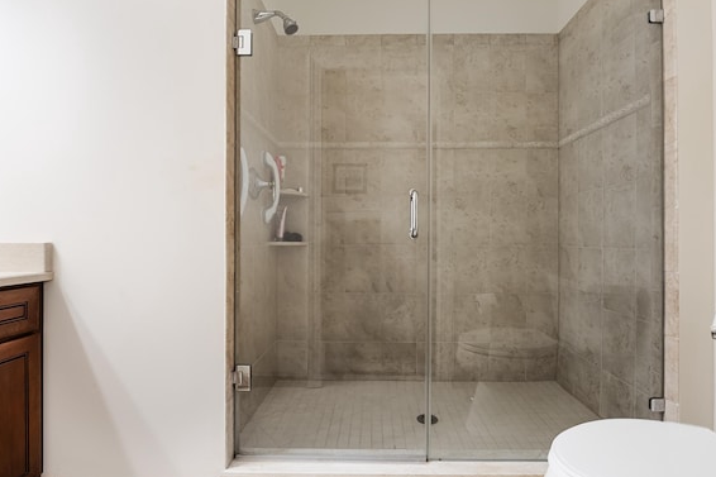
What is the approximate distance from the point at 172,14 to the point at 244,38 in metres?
0.25

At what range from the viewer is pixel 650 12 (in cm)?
189

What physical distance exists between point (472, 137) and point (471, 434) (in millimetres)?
1093

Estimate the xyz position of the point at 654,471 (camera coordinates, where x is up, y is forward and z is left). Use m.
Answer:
(-0.47, 1.04, -0.60)

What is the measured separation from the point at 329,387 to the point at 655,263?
129 centimetres

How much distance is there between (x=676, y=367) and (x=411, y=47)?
58.7 inches

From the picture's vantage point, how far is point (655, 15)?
1.88 meters

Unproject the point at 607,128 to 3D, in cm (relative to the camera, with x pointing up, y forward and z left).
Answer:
(41, 192, -93)

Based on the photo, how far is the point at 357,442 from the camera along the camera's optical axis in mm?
1897

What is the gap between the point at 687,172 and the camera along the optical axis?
5.93 ft

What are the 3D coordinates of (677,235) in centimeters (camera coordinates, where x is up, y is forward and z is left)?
(1, 181, -113)

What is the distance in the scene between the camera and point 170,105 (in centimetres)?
185

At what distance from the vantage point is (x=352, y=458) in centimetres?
187

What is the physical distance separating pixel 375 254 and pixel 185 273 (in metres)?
0.68

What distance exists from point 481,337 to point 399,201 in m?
0.59

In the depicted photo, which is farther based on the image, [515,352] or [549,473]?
[515,352]

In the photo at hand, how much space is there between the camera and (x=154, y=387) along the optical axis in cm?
185

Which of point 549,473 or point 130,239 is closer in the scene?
point 549,473

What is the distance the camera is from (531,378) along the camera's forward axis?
1943mm

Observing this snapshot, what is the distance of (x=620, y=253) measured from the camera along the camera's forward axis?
1919 mm

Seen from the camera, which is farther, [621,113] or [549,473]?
[621,113]
